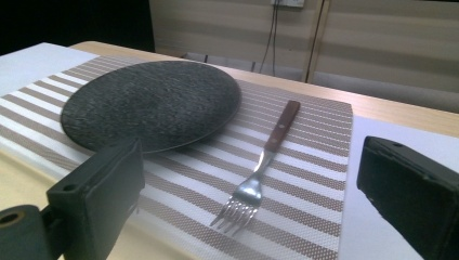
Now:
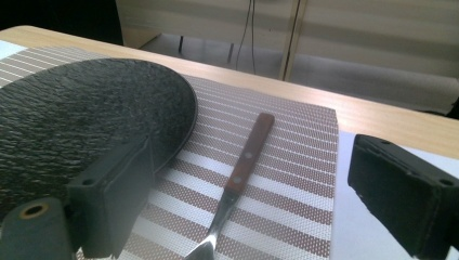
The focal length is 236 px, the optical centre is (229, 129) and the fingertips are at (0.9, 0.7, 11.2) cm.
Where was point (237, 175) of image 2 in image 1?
[274, 137]
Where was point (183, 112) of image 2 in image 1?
[230, 97]
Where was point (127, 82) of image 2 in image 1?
[182, 78]
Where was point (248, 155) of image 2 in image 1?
[281, 126]
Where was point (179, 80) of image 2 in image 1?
[224, 75]
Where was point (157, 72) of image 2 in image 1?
[206, 70]
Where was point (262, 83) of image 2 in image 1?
[288, 84]
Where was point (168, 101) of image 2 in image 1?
[217, 90]
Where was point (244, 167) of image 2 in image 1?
[278, 133]
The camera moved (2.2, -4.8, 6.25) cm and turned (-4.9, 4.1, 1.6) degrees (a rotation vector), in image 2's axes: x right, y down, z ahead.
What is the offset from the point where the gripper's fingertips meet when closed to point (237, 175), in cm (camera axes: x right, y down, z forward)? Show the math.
Same point in image 1: (274, 137)
Lens distortion: small
Corrected for the turn = (274, 137) rotated by (4.9, -4.1, -1.6) degrees = (257, 116)
Shift in y = 116 - 175 = -59 px
Pixels from centre = 116 - 129 = -13 px
Depth = (focal length * move down - pixels from centre * move ahead) / shift = (236 * (-4.8) - (-13) * 6.25) / (-59) = (-1132.8 - (-81.25)) / (-59) = -1051.55 / (-59) = 17.8 cm
Right of the camera = (x - centre x) * depth / focal length = (237 - 229) * 17.8 / 236 = 0.6 cm
Down from the camera = (y - centre y) * depth / focal length = (175 - 129) * 17.8 / 236 = 3.5 cm
From the fingertips = (right, down, depth) - fingertips = (0.6, 3.5, 17.8) - (0.9, 0.7, 11.2) = (-0.3, 2.8, 6.6) cm
Between the fingers? no
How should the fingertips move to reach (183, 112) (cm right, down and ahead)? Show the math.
Same point in image 1: (230, 97)
Lens distortion: small
Corrected for the turn = (230, 97) rotated by (4.9, -4.1, -1.6) degrees = (212, 76)
Shift in y = 76 - 112 = -36 px
Pixels from centre = 76 - 129 = -53 px
Depth = (focal length * move down - pixels from centre * move ahead) / shift = (236 * (-4.8) - (-53) * 6.25) / (-36) = (-1132.8 - (-331.25)) / (-36) = -801.55 / (-36) = 22.3 cm
Right of the camera = (x - centre x) * depth / focal length = (183 - 229) * 22.3 / 236 = -4.3 cm
Down from the camera = (y - centre y) * depth / focal length = (112 - 129) * 22.3 / 236 = -1.6 cm
From the fingertips = (right, down, depth) - fingertips = (-4.3, -1.6, 22.3) - (0.9, 0.7, 11.2) = (-5.2, -2.3, 11.1) cm
Between the fingers? no
